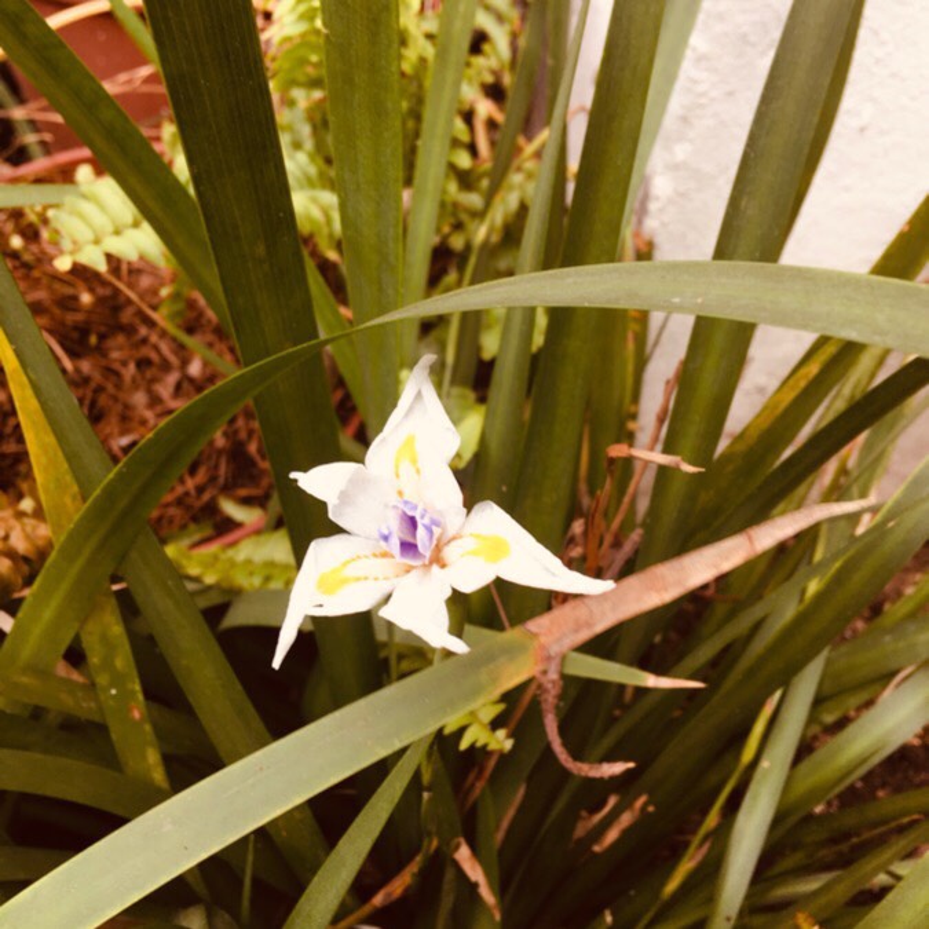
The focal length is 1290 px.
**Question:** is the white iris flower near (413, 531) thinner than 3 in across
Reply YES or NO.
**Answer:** YES

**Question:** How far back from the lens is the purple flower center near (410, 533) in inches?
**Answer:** approximately 10 in

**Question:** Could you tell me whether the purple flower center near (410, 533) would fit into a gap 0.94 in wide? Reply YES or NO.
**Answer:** YES

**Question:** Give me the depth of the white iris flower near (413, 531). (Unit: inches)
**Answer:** approximately 10 in

